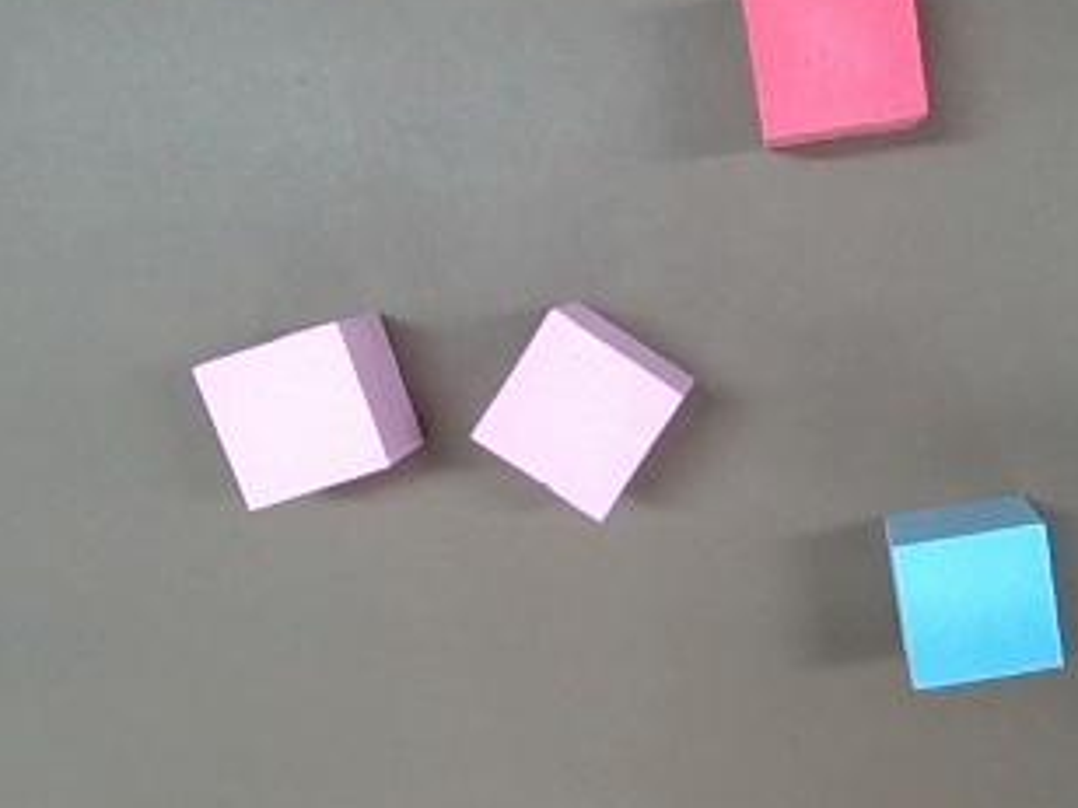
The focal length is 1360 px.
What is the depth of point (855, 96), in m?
0.50
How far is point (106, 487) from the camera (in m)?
0.60
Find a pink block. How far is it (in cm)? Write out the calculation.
Position in the image: (586, 404)
Edge pixels: (537, 478), (628, 337)
Span in pixels = √((628 - 537)² + (478 - 337)²) = 168 px
Real span ≈ 6.5 cm
Depth = focal length · real span / span in pixels = 1360 · 6.5 / 168 = 52.6 cm
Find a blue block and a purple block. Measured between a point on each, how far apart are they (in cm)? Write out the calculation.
Blue block: pixel (974, 571), depth ≈ 53.0 cm
Purple block: pixel (313, 414), depth ≈ 52.3 cm
Offset across the image ≈ 26.3 cm
Depth offset = 53.0 - 52.3 = 0.7 cm
Straight-line distance = √(offset across the image² + depth offset²) = √(26.3² + 0.7²) = 26.3 cm
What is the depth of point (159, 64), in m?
0.56
